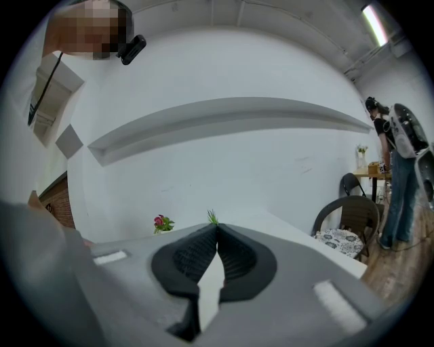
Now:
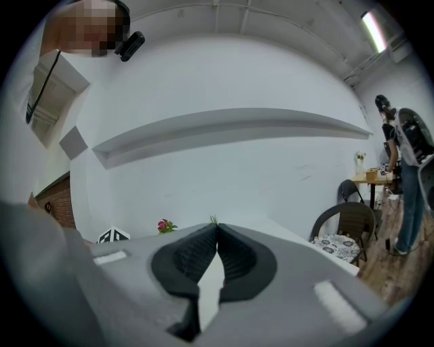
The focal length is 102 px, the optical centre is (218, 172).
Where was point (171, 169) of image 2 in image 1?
[167, 162]
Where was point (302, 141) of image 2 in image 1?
[302, 133]
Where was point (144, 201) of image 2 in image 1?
[141, 197]
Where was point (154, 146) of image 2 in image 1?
[150, 140]
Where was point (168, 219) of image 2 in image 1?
[164, 214]
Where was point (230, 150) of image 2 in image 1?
[228, 142]
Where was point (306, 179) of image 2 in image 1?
[308, 172]
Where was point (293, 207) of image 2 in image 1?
[294, 200]
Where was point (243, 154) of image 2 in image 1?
[241, 146]
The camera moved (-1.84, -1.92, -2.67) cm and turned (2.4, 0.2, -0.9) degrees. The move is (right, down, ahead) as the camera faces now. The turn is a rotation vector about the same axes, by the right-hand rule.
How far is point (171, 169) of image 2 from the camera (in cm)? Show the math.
In image 1: (167, 162)
Lens distortion: small
Corrected for the turn = (167, 162) rotated by (-2.4, -0.2, 0.9) degrees = (167, 165)
Disparity in x = 167 - 171 = -4 px, too small to triangulate
Depth ≈ 65.0 cm
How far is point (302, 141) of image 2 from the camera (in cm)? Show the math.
In image 1: (302, 133)
Lens distortion: too large to triangulate
Depth ≈ 75.5 cm
